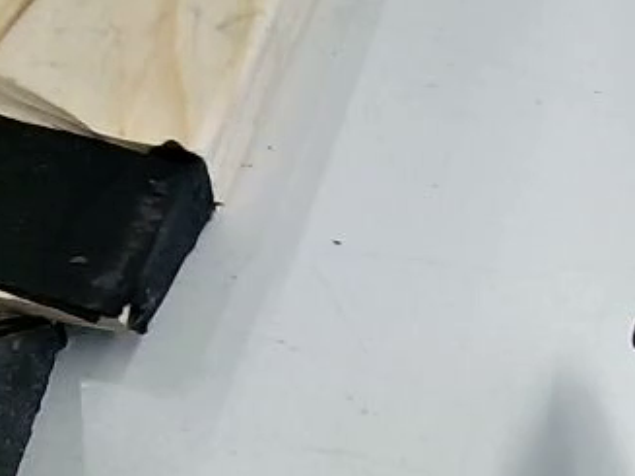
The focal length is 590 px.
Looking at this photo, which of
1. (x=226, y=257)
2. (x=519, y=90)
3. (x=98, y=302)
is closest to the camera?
(x=98, y=302)

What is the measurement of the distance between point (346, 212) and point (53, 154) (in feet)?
0.172

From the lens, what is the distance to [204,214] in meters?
0.109

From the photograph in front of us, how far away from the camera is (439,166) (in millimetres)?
127

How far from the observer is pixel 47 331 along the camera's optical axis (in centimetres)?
9.7

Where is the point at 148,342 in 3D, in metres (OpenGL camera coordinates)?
(-0.029, -0.018, -0.103)

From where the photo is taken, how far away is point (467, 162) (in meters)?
0.128

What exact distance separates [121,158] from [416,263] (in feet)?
0.184

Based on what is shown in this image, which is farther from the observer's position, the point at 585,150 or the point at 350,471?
the point at 585,150

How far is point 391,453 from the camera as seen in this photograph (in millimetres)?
97

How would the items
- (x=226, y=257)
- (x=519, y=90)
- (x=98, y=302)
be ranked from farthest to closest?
(x=519, y=90) → (x=226, y=257) → (x=98, y=302)

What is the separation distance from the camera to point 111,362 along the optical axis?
101 mm

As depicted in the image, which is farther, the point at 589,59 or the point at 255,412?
the point at 589,59

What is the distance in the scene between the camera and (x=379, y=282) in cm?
11.2

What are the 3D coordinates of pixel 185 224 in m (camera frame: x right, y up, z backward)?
(-0.022, 0.002, -0.101)

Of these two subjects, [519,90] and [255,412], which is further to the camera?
[519,90]

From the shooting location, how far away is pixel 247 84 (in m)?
0.111

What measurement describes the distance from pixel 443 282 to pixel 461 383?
2.0 centimetres

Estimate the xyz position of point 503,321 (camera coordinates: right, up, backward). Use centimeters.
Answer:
(3.6, -1.6, -11.0)

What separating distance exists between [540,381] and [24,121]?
99mm

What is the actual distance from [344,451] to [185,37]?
0.077m

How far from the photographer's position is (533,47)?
0.475 feet

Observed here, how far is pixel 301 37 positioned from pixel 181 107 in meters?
0.049
